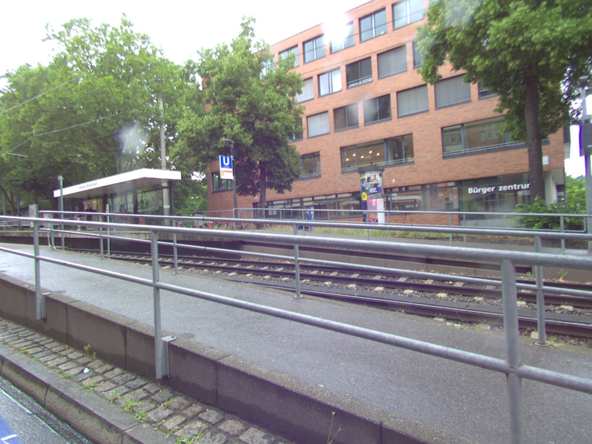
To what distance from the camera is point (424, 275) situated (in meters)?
9.52

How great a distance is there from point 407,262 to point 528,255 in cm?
288

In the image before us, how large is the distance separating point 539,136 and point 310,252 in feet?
33.2

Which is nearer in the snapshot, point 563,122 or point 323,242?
point 323,242

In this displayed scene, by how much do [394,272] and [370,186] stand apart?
1320cm

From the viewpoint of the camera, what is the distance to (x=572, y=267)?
872 cm

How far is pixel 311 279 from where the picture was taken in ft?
31.2

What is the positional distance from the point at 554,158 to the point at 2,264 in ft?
88.3

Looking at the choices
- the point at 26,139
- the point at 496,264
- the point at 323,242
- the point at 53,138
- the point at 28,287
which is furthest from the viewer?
the point at 26,139

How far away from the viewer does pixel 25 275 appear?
551cm

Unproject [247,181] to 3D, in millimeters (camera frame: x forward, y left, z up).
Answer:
(24423, 3244, 2598)

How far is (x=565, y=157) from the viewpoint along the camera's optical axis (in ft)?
74.9

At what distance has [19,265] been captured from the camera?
21.3ft

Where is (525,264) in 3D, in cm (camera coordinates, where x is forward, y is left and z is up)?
(920, -544, -98)

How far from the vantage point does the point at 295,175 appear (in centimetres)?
2631

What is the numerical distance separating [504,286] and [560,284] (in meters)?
0.99

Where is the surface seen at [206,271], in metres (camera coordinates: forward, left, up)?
(11.96, 2.92, -1.56)

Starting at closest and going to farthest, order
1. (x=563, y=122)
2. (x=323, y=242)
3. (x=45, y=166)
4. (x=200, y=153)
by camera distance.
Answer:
(x=323, y=242), (x=563, y=122), (x=200, y=153), (x=45, y=166)

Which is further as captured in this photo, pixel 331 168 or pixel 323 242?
pixel 331 168

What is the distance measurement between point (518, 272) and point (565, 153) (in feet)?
58.7

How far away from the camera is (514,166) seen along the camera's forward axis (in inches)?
955

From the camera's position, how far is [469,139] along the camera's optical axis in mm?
30792

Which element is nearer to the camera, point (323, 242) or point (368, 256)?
point (368, 256)
